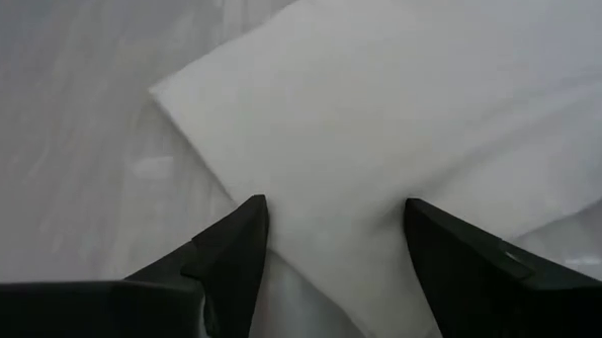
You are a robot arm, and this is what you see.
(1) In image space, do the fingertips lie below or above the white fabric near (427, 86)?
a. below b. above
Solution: a.
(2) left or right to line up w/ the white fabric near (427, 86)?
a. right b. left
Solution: a.
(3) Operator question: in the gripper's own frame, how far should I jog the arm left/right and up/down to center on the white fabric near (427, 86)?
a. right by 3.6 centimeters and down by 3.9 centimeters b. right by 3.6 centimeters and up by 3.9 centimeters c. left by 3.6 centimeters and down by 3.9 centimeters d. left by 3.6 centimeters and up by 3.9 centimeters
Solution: b.
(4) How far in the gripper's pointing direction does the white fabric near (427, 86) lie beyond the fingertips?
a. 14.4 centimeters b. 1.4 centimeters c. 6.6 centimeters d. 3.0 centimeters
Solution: d.
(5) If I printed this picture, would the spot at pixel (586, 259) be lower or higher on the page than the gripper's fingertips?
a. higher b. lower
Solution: b.
